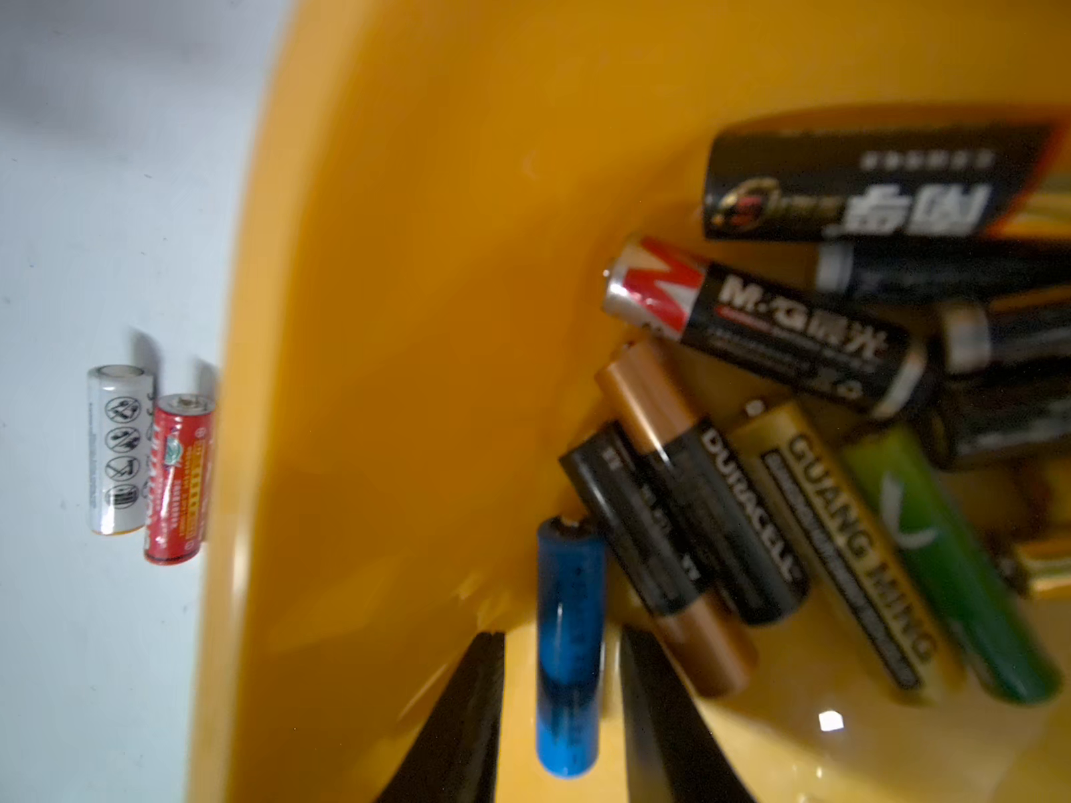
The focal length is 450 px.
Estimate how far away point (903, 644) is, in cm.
7.3
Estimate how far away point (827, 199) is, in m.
0.07
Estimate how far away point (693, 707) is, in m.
0.07
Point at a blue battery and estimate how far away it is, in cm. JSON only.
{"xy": [567, 668], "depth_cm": 8.8}
